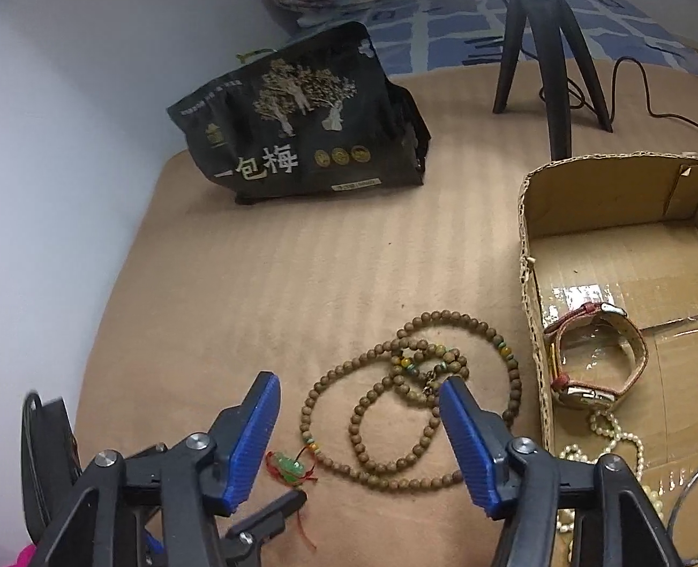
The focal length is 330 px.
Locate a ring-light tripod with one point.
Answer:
(545, 38)

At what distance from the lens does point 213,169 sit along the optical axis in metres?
0.33

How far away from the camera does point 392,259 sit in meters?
0.25

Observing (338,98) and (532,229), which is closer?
(532,229)

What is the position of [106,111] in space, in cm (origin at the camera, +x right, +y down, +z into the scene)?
(-42.5, -30.5, 40.1)

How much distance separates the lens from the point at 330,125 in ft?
0.80

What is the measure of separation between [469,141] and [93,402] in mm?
566

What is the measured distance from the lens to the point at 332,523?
0.17 meters

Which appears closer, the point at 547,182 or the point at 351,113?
the point at 547,182

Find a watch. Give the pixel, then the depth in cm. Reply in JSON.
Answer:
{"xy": [596, 362], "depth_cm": 14.6}

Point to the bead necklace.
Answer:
[408,399]

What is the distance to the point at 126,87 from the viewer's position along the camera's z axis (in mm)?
425

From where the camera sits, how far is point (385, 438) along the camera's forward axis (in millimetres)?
185

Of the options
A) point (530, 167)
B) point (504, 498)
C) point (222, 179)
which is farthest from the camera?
point (222, 179)

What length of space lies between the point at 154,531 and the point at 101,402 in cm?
20.0

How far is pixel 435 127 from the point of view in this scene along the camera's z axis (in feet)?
0.99

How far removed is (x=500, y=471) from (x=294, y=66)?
0.865 feet

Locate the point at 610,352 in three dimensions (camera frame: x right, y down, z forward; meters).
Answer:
(0.153, 0.039, 0.144)

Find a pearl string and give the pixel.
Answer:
(638, 450)

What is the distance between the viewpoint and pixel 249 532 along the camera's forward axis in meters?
0.14

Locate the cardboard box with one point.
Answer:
[534, 263]

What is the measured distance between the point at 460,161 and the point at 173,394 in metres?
0.35

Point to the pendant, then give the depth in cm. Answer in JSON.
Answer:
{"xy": [291, 466], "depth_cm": 19.7}
